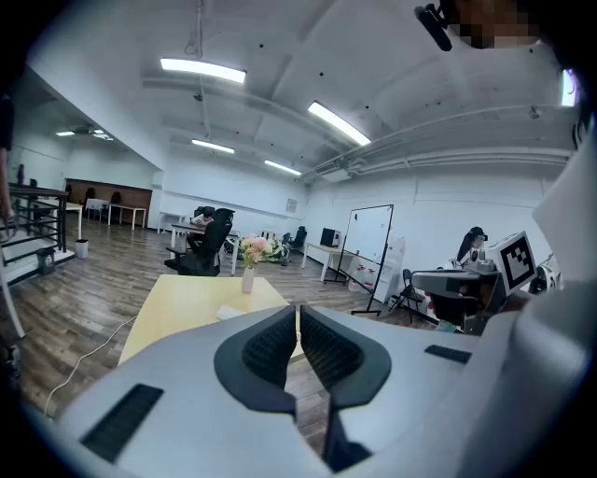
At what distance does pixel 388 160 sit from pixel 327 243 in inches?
109.30

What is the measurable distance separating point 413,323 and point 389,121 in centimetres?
388.1

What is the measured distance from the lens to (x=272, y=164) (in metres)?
4.307

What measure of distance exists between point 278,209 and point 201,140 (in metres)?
3.724

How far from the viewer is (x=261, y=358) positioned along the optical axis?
0.062m

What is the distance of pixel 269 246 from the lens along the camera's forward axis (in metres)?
0.611

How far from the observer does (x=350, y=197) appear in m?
4.323

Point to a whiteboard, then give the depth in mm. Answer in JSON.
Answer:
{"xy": [367, 246], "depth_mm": 2379}

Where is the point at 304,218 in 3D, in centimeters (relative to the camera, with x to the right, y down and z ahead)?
(30.4, -81.2, 641.4)

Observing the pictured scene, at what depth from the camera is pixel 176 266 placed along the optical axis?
124.5cm

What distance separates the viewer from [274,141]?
391.1cm

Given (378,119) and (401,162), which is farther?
(401,162)

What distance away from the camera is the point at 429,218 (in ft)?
7.440

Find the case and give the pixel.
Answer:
[230,314]

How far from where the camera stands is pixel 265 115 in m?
2.493

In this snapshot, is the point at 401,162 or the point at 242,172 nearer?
the point at 401,162

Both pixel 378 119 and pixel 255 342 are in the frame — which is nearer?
pixel 255 342

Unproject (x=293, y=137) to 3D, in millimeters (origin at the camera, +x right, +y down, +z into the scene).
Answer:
(-130, -2859, 3608)

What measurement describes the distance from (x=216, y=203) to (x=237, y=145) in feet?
7.012
